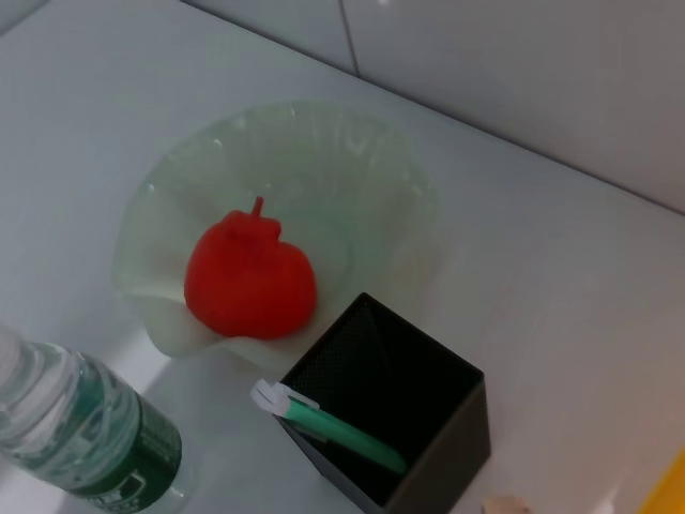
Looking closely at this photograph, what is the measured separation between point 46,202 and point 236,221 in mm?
241

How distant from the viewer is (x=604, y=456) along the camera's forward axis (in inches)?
14.09

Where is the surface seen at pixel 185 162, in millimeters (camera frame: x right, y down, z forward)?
(-123, -72, 486)

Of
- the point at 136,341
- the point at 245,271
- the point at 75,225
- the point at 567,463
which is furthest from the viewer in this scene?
the point at 75,225

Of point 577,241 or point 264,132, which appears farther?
point 264,132

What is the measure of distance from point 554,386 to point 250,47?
0.433m

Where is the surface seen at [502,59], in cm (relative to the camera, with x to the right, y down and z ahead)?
(10.5, -13.7, 44.9)

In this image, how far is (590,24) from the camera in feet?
1.252

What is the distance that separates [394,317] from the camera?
12.02 inches

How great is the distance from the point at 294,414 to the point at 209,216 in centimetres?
25.0

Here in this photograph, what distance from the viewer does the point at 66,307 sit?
492 mm

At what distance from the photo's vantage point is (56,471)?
30.3 centimetres

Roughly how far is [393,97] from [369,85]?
0.098ft

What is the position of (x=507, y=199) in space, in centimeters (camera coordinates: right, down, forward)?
(11.5, -4.3, 47.0)

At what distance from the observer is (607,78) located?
0.402 meters

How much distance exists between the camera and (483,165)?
19.42 inches

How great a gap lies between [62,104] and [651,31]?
0.527 meters

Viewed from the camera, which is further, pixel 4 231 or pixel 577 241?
pixel 4 231

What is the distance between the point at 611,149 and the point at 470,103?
0.375 feet

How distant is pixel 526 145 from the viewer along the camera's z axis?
495 mm

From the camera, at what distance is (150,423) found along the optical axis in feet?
1.124

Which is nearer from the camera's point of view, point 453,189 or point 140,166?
point 453,189

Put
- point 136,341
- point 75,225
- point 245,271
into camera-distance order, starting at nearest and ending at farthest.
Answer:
point 245,271 → point 136,341 → point 75,225
